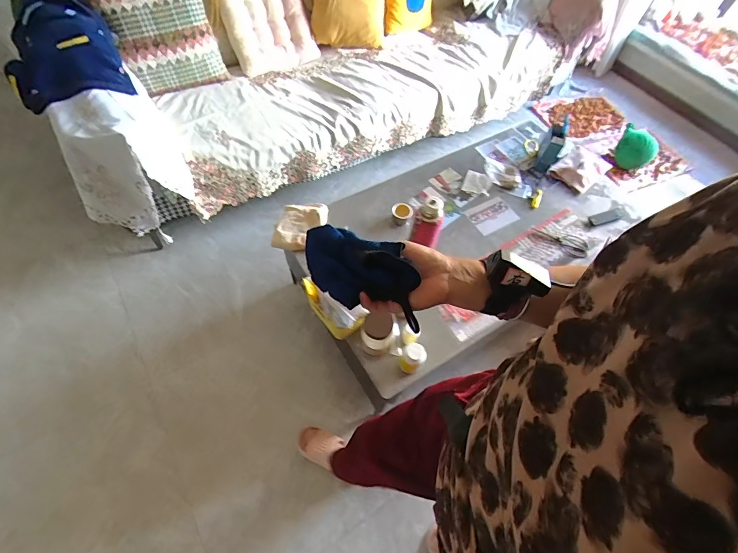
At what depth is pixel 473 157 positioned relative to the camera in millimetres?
1547

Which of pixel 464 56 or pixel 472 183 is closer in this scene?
pixel 472 183

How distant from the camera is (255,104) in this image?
5.431 ft

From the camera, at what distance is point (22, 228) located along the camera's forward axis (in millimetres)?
1731

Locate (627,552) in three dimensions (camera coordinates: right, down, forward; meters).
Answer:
(0.131, 0.140, 0.183)

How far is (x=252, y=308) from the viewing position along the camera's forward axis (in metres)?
1.585

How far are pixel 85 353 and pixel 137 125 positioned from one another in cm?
89.0

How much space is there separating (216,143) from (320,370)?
1038 mm

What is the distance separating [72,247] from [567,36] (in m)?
2.734

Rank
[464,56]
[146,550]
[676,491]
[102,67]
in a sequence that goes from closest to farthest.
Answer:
[676,491] → [146,550] → [102,67] → [464,56]

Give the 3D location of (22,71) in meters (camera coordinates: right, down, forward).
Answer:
(-1.140, -0.676, 1.186)

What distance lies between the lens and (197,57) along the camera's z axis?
5.363 ft

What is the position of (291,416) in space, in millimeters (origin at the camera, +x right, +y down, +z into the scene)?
(-298, 535, 1378)

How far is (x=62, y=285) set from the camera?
1604 millimetres

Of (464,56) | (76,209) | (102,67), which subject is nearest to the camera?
(102,67)

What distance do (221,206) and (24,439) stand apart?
1.097 meters

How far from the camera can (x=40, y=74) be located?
3.930 ft

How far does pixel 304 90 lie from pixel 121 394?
1543 millimetres

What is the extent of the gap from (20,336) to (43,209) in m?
0.678

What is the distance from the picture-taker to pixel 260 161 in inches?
62.06

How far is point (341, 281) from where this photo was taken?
42.8 centimetres

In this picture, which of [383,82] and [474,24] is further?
[474,24]

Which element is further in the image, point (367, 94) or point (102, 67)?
point (367, 94)
